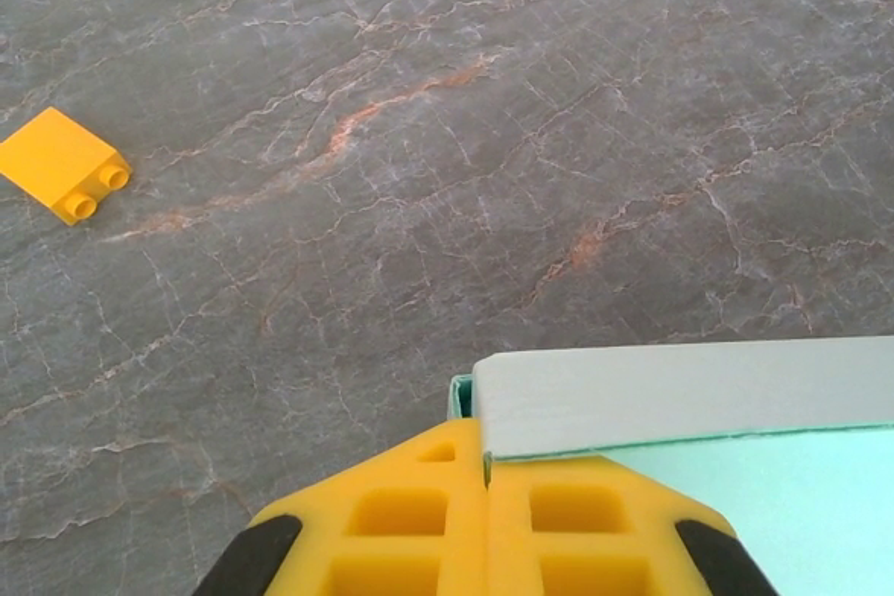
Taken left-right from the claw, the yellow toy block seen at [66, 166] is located 16.1 centimetres left.
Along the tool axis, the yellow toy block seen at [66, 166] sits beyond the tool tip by 14.3 centimetres.
